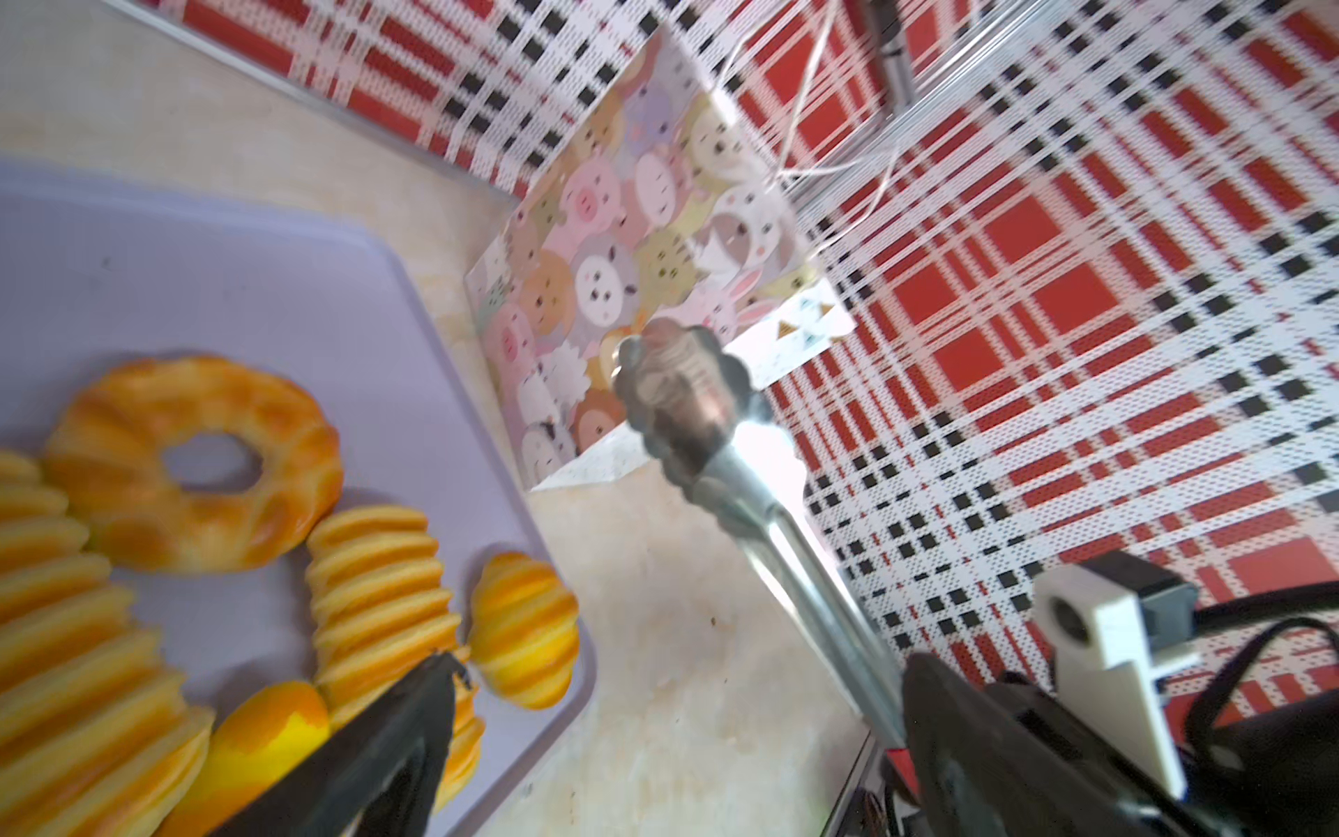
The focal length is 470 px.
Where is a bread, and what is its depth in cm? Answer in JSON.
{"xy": [160, 527], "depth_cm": 19.6}
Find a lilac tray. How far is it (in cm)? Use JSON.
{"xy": [137, 271], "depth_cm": 25.4}
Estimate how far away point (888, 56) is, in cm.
61.3
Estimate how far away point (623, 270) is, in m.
0.332
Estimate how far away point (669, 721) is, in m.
0.384
